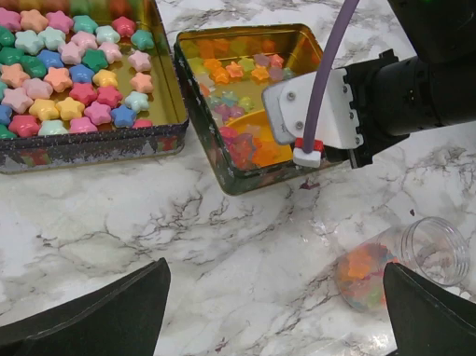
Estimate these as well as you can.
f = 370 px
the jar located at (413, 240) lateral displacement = right 4.1 in
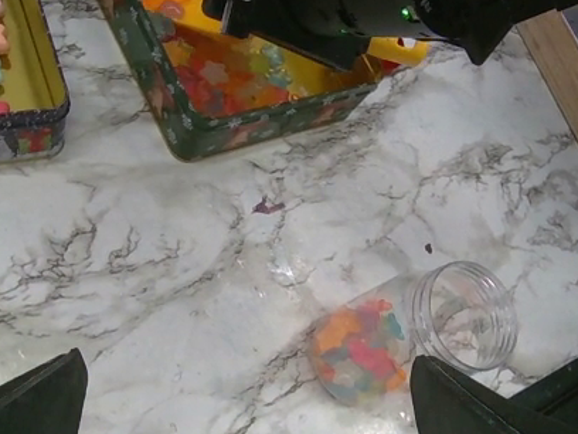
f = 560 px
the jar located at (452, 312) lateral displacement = right 6.1 in
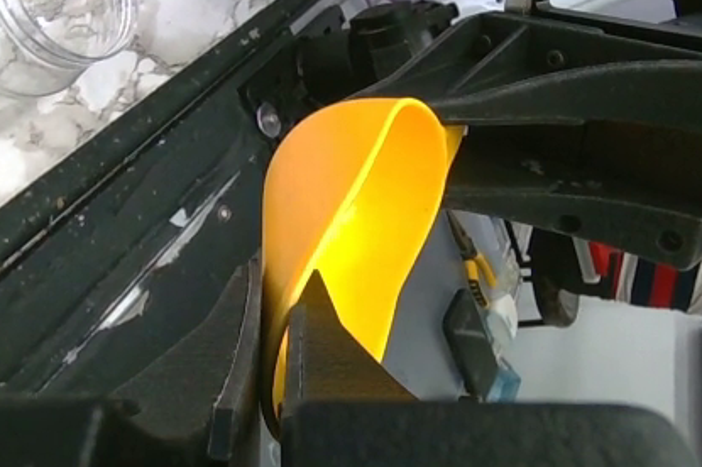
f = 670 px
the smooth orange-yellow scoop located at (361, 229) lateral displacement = right 0.8 in
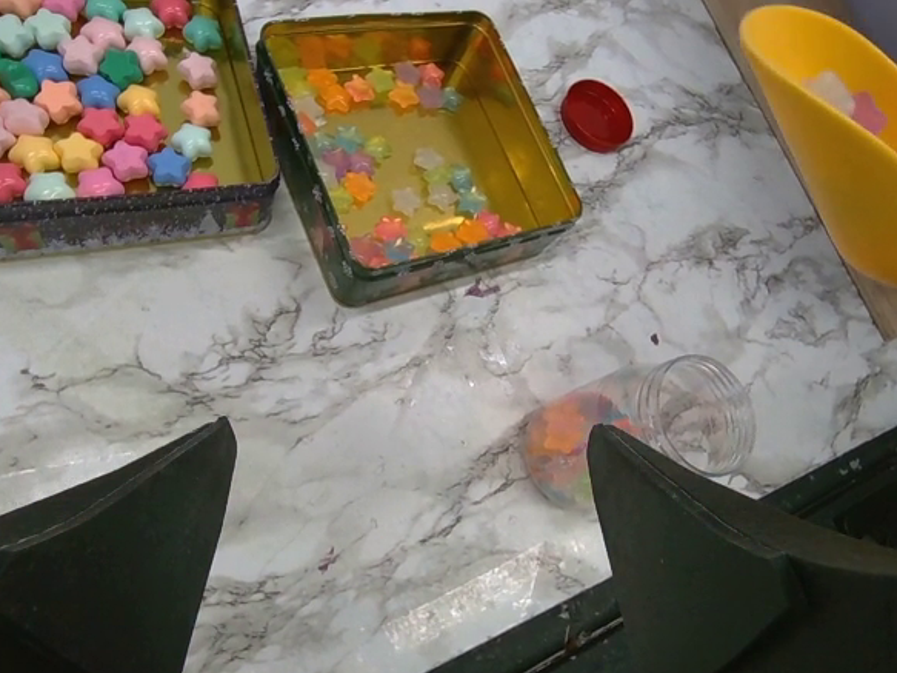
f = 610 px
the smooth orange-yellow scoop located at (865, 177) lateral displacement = right 5.0 in
